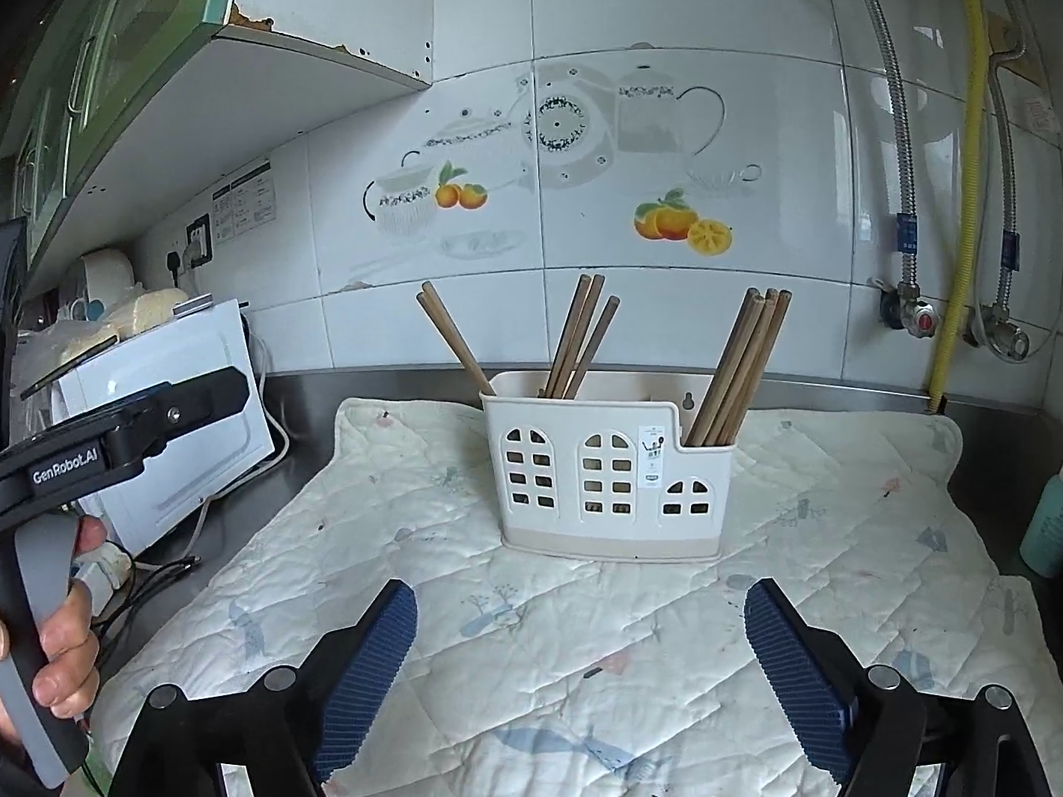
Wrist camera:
Image-space vertical direction needed to move the quilted cloth near column 580, row 744 onto the white microwave near column 198, row 463: up or down?
[A] down
[B] up
Answer: B
From the cream plastic utensil holder near column 597, row 477 to the white microwave near column 198, row 463: what is the 3D move in camera-relative left/right, up/down and forward/back?
[A] right: 51 centimeters, up: 1 centimeter and forward: 11 centimeters
[B] left: 51 centimeters, up: 1 centimeter and forward: 11 centimeters
Answer: B
Which way, left or right, should the white microwave near column 198, row 463 be dragged across the image to reach the quilted cloth near column 580, row 744?
[A] left
[B] right
Answer: B
If the cream plastic utensil holder near column 597, row 477 were pushed to the quilted cloth near column 580, row 744, would it move closer to the viewer or farther from the viewer?
[A] farther
[B] closer
Answer: B
At a 40 centimeters opening, is the cream plastic utensil holder near column 597, row 477 too wide for the gripper fingers?
[A] No
[B] Yes
Answer: A
